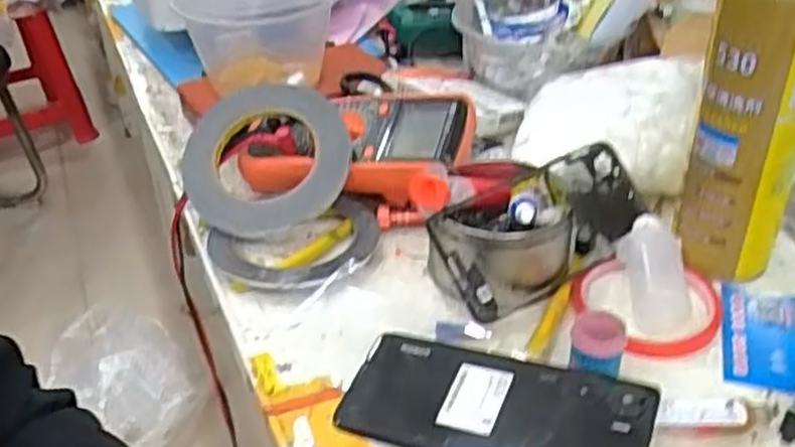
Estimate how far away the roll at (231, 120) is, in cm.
59.3
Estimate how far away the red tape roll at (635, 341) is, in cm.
50.7
